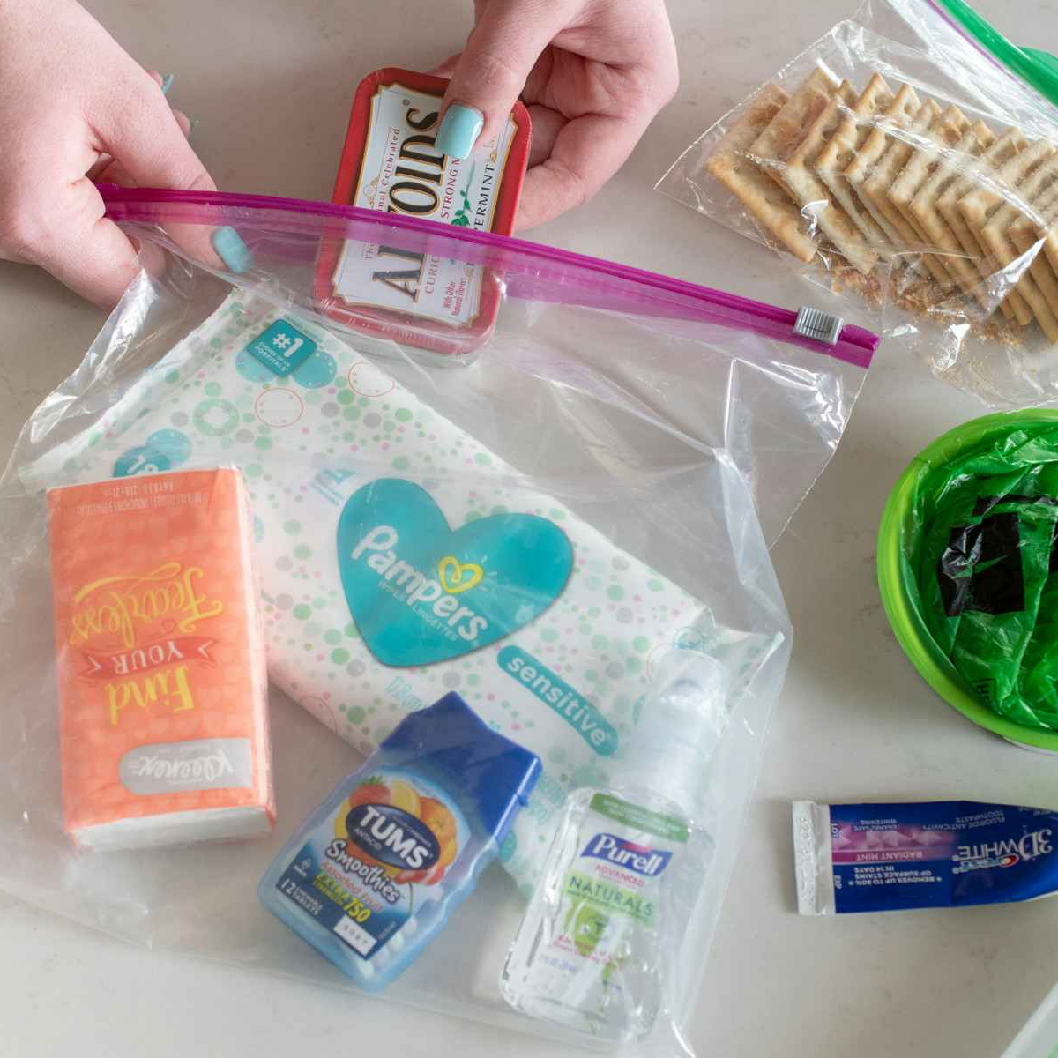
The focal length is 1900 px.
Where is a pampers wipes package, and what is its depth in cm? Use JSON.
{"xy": [406, 551], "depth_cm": 57.9}
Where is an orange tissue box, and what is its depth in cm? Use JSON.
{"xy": [160, 660], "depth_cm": 53.5}
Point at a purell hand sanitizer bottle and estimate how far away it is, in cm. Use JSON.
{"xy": [626, 869], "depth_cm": 53.3}
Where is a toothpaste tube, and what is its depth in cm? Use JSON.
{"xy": [947, 855], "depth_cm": 56.8}
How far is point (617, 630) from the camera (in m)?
0.57
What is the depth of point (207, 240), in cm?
60.7
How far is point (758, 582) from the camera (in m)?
0.59
